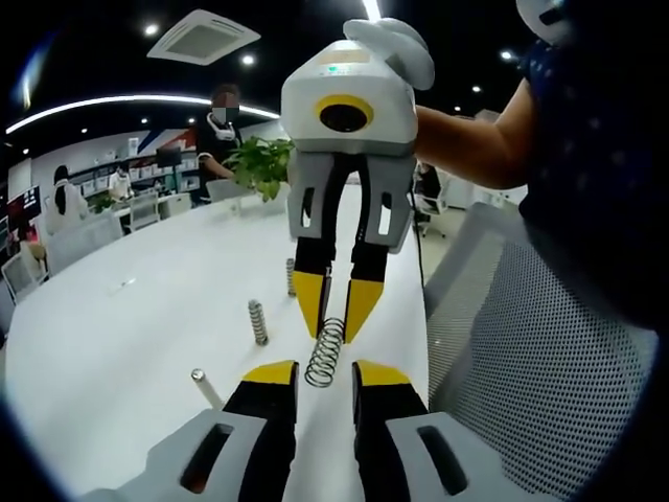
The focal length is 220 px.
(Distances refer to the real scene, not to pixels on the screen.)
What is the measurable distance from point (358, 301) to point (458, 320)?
197 mm

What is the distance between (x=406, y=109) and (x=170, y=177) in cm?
418.1

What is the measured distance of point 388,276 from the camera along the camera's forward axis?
1.259 ft

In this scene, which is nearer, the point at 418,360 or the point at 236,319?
the point at 418,360

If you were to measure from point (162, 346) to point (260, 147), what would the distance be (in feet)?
2.37

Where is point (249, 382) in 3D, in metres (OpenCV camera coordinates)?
(-0.034, 0.051, 0.078)

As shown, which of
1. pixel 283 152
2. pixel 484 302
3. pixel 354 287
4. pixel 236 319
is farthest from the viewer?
pixel 283 152

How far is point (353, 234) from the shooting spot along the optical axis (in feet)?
1.96

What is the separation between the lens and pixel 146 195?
194.4 cm

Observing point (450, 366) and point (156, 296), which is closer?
point (450, 366)

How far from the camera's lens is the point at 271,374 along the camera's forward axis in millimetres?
86

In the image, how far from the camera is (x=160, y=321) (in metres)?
0.25

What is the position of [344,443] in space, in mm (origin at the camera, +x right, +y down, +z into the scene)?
(10, 146, 130)

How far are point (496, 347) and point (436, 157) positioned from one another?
0.23 metres

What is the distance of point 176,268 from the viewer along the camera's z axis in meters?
0.41

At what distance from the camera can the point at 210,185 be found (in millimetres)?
1250

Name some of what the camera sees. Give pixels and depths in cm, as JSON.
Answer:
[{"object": "spring", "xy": [325, 350], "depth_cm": 13.6}]

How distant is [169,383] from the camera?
161 mm
